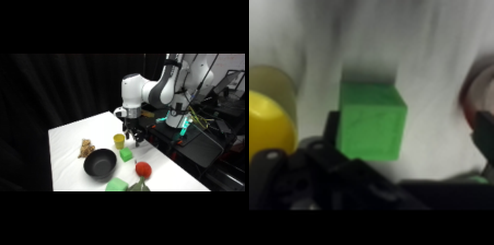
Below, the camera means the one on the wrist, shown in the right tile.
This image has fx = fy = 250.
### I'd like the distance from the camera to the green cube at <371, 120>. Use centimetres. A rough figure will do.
22 cm

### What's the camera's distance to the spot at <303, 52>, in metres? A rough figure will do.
0.23 m

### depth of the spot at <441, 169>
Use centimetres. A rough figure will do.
32 cm

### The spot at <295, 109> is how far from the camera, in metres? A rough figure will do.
0.20 m

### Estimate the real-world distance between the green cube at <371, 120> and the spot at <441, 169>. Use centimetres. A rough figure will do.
15 cm

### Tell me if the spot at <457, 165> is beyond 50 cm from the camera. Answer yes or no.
No

